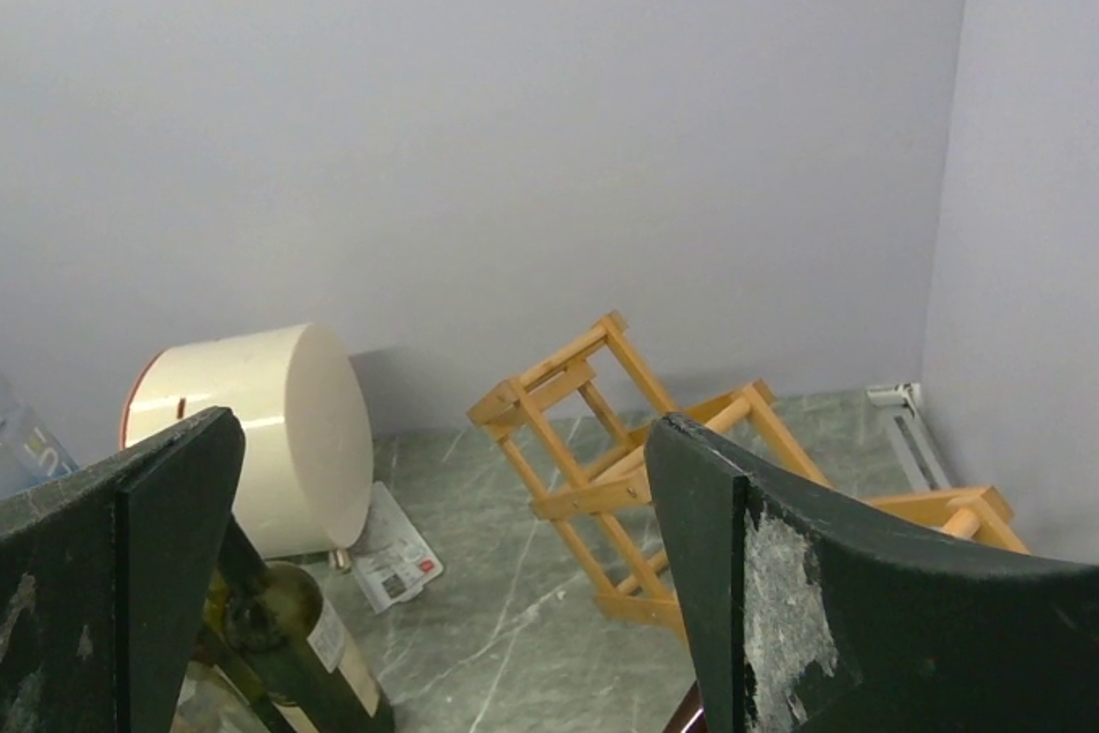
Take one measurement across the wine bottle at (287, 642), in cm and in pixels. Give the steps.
Physical span ≈ 6.7 cm
Edges: (250, 666), (334, 612)
Span in pixels = √((334 - 250)² + (666 - 612)²) = 100 px
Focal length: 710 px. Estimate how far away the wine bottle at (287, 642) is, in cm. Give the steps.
Depth = focal length · physical span / span in pixels = 710 · 6.7 / 100 = 47.6 cm
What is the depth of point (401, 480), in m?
0.864
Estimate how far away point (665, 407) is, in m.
0.595
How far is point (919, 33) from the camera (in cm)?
58.9
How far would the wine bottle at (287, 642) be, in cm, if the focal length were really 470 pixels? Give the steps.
Depth = focal length · physical span / span in pixels = 470 · 6.7 / 100 = 31.5 cm
